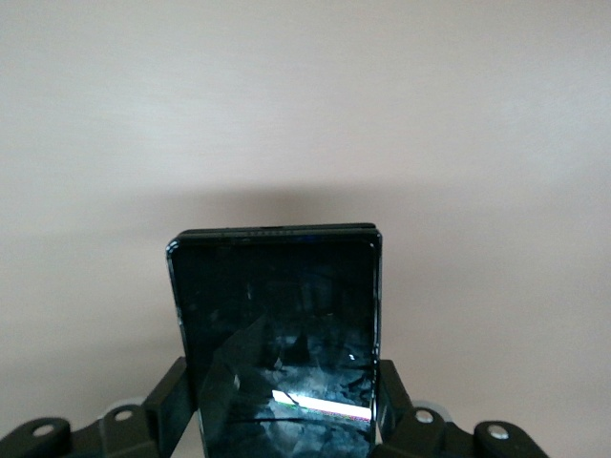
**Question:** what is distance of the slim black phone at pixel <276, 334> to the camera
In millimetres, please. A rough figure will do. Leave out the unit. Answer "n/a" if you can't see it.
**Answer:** 132

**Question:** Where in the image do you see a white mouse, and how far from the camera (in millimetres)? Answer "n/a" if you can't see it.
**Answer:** n/a

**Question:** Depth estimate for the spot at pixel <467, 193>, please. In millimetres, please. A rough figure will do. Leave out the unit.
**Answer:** 256

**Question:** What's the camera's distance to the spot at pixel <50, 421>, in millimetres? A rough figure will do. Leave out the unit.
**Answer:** 106

